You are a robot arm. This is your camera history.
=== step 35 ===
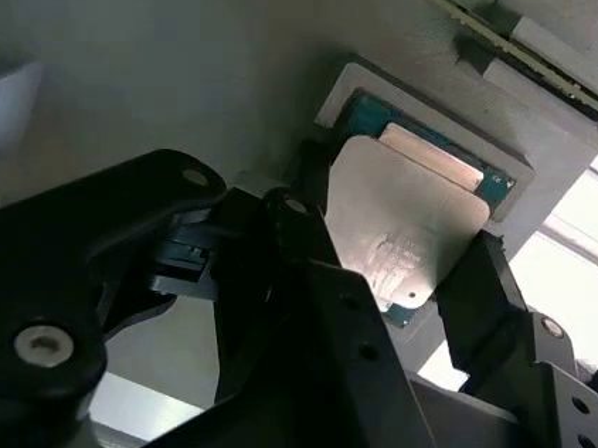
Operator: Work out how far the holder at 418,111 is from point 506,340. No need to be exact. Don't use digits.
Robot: Six centimetres
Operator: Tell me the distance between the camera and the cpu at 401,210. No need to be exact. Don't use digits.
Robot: Fourteen centimetres
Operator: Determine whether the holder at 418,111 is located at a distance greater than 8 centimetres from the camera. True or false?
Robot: True
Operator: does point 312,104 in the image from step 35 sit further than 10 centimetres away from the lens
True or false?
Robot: True
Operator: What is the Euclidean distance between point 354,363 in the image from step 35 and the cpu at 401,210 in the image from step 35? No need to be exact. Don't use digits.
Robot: Seven centimetres
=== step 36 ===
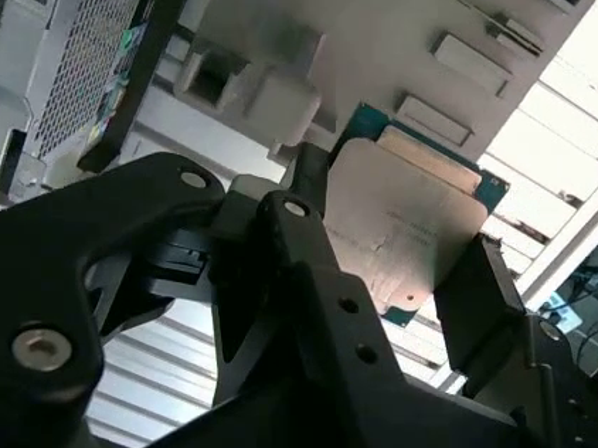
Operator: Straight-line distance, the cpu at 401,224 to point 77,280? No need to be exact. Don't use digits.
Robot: Nine centimetres
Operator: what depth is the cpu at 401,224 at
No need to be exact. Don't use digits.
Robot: Fourteen centimetres
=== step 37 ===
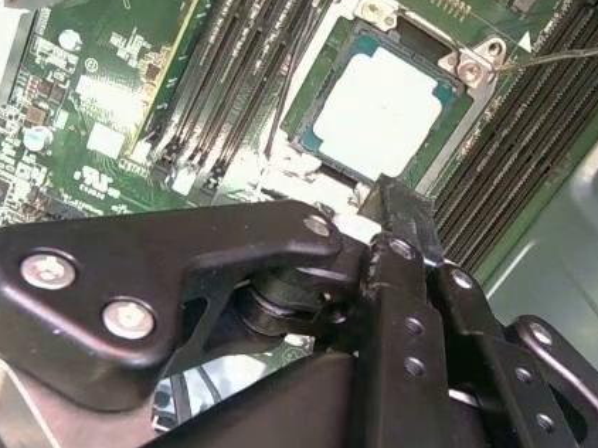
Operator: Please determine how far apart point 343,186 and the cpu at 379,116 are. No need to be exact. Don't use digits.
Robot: Four centimetres
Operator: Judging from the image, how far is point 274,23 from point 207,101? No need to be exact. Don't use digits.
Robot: Four centimetres
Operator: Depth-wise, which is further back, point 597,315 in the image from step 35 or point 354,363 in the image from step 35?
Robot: Point 597,315 in the image from step 35
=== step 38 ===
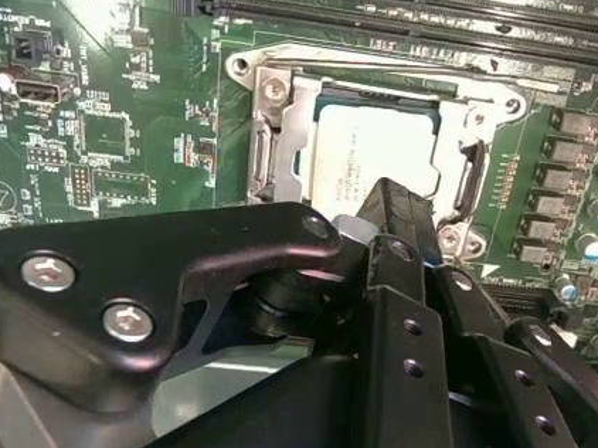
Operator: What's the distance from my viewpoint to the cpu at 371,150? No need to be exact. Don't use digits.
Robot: Nineteen centimetres
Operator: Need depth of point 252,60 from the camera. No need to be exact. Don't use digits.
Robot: Nineteen centimetres
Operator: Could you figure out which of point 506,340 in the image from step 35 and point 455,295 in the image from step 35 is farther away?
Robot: Point 455,295 in the image from step 35
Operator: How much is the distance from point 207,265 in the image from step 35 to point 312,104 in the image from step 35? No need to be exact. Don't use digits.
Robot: Six centimetres
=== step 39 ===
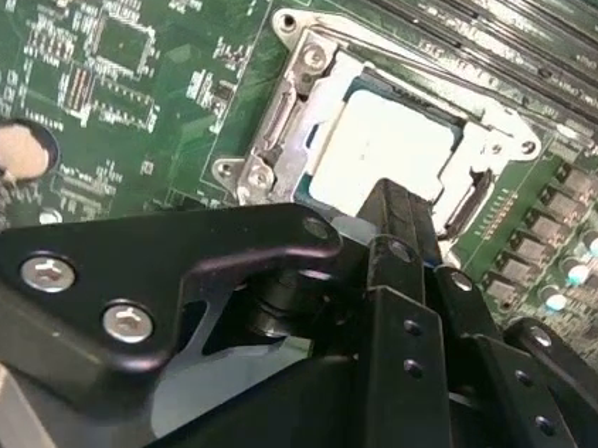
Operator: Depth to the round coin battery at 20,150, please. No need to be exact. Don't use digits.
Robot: Twenty centimetres
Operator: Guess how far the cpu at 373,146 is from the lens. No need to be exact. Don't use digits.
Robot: Nineteen centimetres
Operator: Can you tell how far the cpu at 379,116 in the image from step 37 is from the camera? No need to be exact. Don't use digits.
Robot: Twenty-three centimetres
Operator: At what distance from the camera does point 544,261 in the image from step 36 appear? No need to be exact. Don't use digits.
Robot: Forty-five centimetres
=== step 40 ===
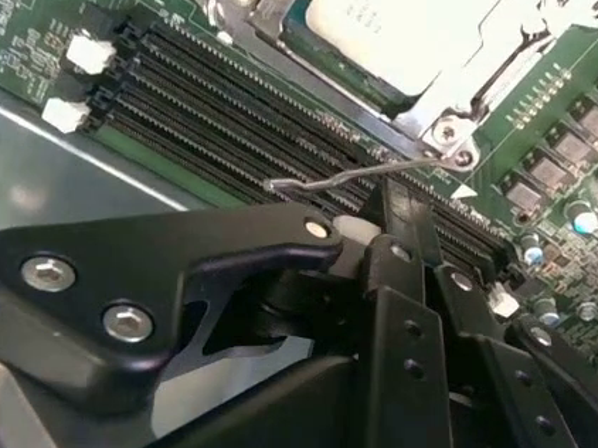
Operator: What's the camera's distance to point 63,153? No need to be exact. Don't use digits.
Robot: Eighteen centimetres
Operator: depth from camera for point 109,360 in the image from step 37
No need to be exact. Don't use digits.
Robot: Seven centimetres
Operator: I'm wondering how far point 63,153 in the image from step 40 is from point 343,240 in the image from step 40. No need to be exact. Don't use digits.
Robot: Ten centimetres
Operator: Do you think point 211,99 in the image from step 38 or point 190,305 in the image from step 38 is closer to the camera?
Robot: Point 190,305 in the image from step 38
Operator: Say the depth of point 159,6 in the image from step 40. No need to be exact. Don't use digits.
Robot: Sixteen centimetres
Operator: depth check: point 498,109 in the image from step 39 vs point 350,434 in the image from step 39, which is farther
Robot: Point 498,109 in the image from step 39
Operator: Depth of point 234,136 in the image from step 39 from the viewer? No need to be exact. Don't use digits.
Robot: Twenty centimetres
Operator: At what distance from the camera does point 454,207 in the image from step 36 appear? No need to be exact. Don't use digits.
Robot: Fourteen centimetres
